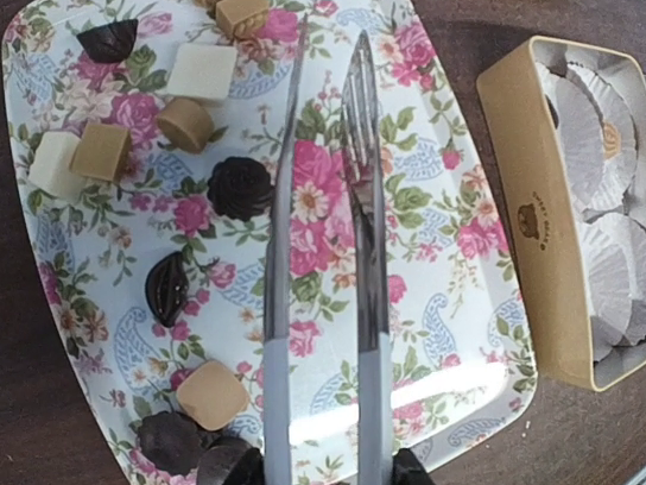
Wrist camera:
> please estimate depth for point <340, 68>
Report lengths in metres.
About 0.192 metres.
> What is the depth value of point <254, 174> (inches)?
Roughly 6.5 inches from the viewpoint.
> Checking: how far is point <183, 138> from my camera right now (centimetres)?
Depth: 16.0 centimetres.
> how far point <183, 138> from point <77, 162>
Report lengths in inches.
They're about 1.9 inches apart.
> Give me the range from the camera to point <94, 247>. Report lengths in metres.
Close to 0.160 metres.
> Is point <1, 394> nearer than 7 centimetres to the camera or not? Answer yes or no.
No.
